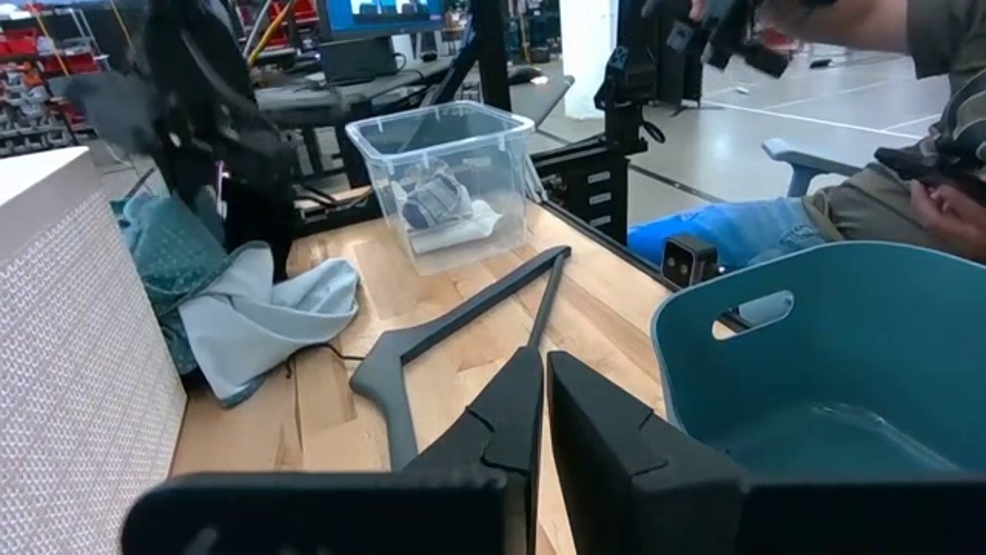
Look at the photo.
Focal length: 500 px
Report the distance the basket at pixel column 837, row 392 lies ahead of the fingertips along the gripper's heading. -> 20.8 cm
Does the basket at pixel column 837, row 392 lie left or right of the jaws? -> Right
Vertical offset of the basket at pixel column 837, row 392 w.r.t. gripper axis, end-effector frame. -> 13.9 cm down
